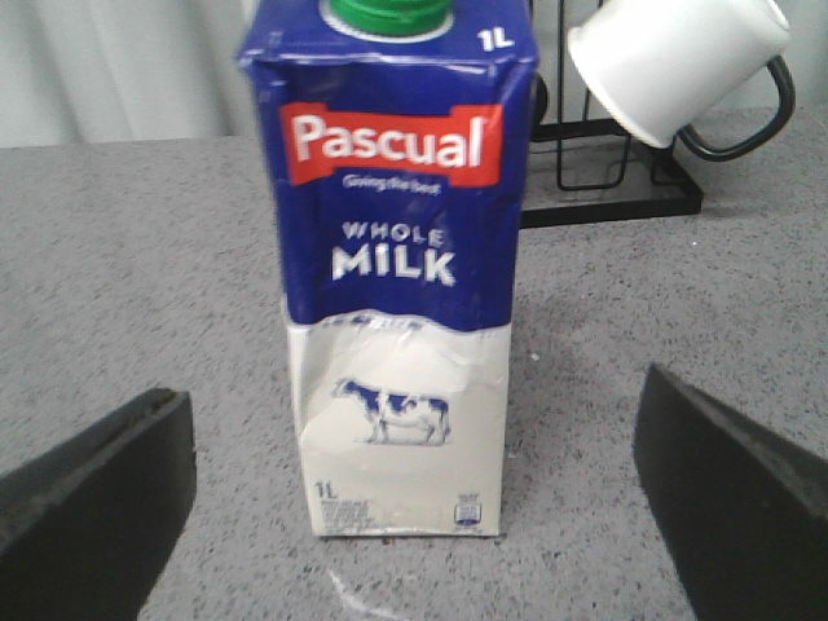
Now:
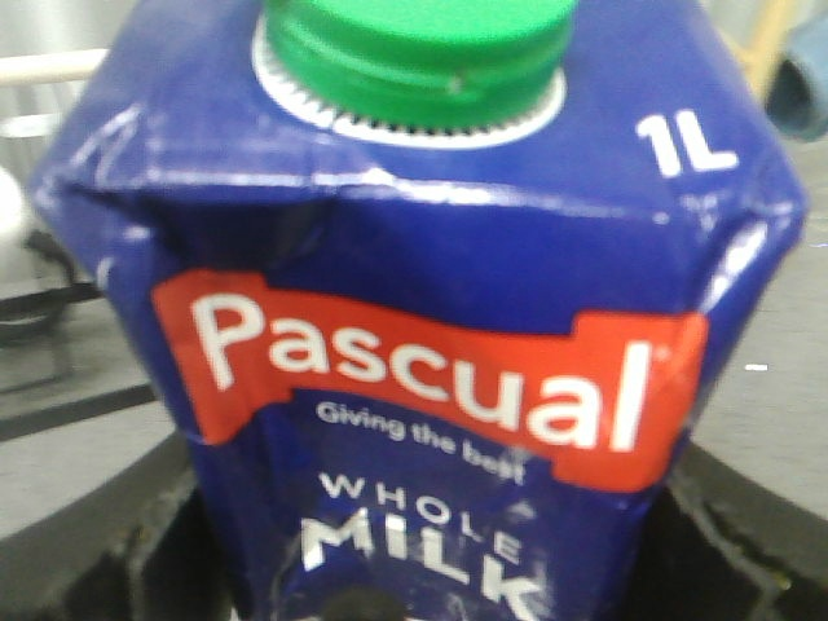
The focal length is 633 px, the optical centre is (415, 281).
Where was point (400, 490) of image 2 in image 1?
moved
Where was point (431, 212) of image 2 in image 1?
moved
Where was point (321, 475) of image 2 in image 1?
moved
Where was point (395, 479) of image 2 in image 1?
moved
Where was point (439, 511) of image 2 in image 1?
moved
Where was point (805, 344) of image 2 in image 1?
out of view
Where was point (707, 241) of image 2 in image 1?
moved
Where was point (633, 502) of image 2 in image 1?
on the gripper
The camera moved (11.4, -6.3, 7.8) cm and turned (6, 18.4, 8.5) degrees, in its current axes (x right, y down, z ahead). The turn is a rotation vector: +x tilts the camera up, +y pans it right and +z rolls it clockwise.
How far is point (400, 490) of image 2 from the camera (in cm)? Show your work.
Match in image 1: it moved, so can't triangulate
Depth ~ 7.4 cm
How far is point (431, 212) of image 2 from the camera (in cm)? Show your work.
Match in image 1: it moved, so can't triangulate
Depth ~ 5.1 cm
